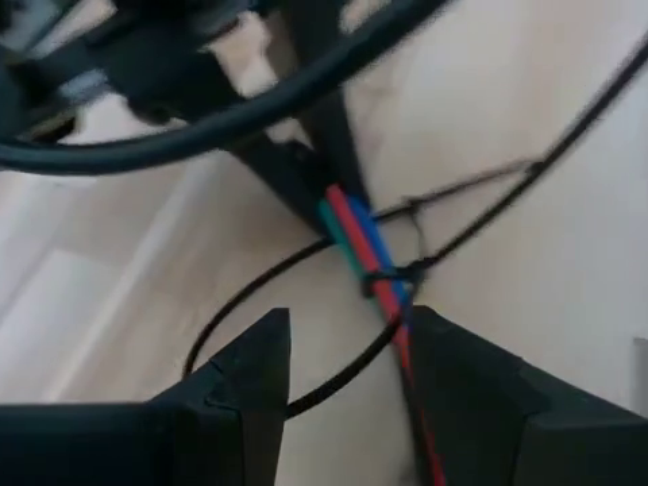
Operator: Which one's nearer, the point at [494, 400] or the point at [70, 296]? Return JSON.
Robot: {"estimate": "point at [494, 400]"}
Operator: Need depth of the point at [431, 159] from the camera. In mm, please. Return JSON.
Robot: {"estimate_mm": 175}
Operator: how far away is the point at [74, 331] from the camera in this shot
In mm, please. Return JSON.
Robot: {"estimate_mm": 169}
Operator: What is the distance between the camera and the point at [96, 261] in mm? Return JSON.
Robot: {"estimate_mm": 186}
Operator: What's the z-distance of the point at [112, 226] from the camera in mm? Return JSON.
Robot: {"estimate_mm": 195}
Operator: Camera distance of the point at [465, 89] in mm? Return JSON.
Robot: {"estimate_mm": 191}
